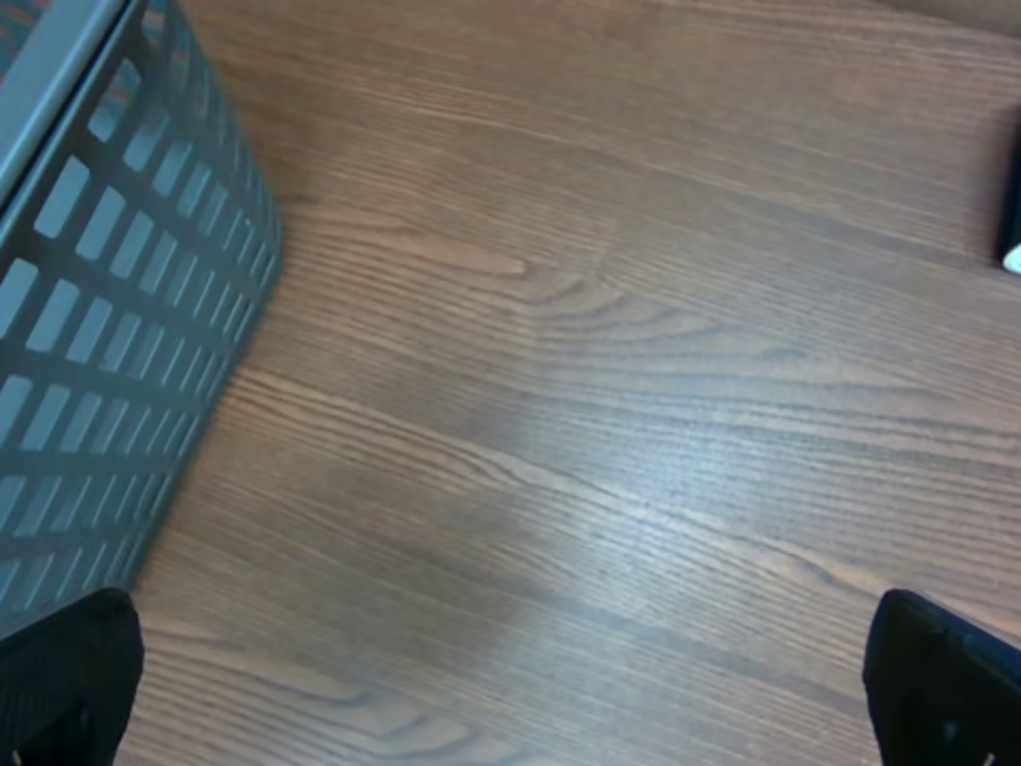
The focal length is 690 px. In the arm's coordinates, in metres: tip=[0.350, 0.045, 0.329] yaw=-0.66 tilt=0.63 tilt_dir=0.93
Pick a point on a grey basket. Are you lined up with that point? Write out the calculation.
Grey basket: pixel (15, 213)
Going straight down, the gripper lands at: (494, 537)
Offset right in the image: about -0.132 m
Offset up in the image: about 0.095 m
Image right, in the arm's axes = (cos(yaw), sin(yaw)) = (cos(-0.66), sin(-0.66)) = (0.790, -0.613)
Image up, in the arm's axes = (-sin(yaw), cos(yaw)) = (0.613, 0.790)
Move = offset right * image right + offset up * image up = -0.132 * (0.790, -0.613) + 0.095 * (0.613, 0.790) = (-0.046, 0.156) m
Goal = tip + move = (0.350, 0.045) + (-0.046, 0.156) = (0.304, 0.201) m
Length of the move = sqrt((-0.046)^2 + 0.156^2) = 0.163 m
Lined up (within 0.02 m)? 0.163 >= 0.02, so no
